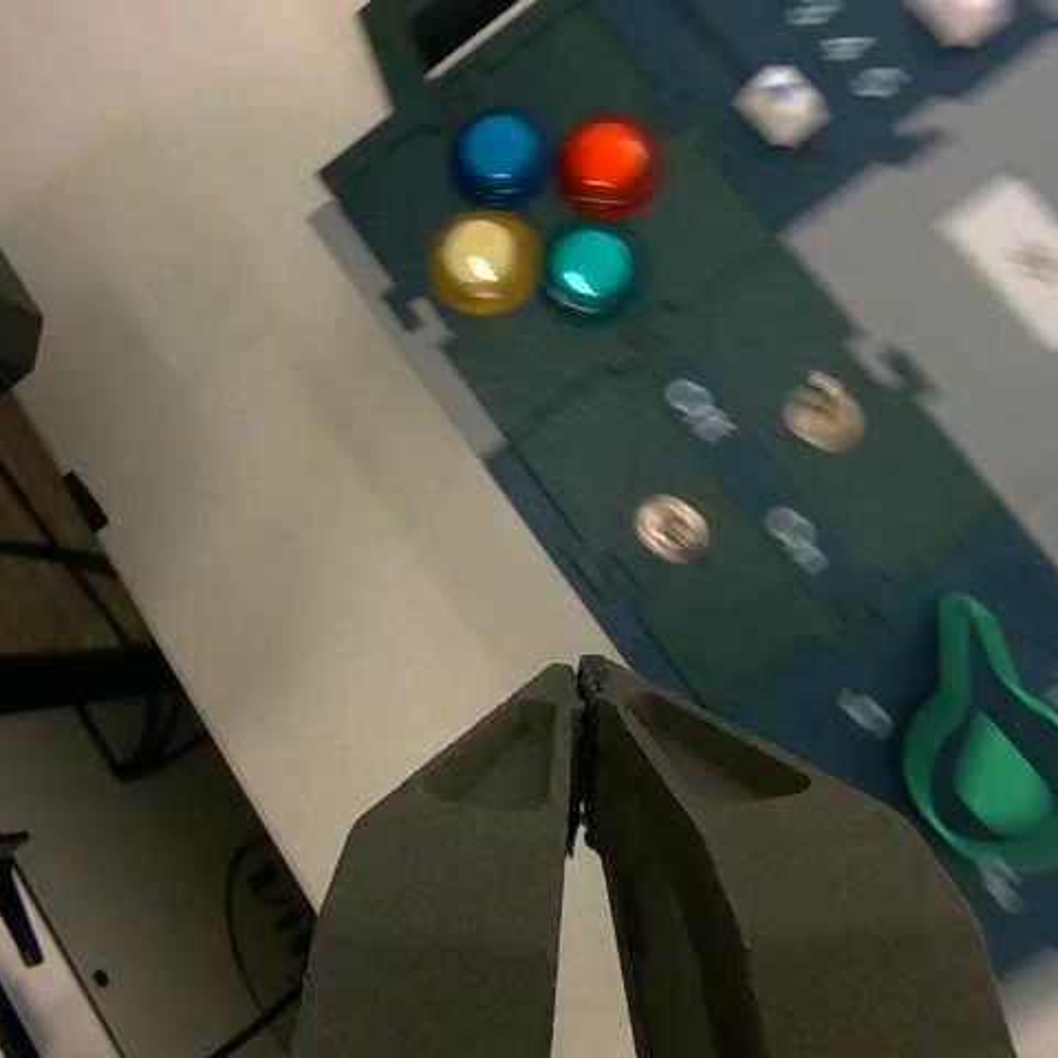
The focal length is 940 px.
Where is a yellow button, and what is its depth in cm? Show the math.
Position in the image: (488, 263)
Edges: (486, 214), (486, 316)
Size in the image = 316 - 214 = 102 px
Real size ≈ 3.0 cm
Distance from the camera = focal length * real size / size in the image = 940 * 3.0 / 102 = 27.6 cm
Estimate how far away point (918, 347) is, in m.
0.265
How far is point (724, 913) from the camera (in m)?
0.073
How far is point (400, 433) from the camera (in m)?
0.378
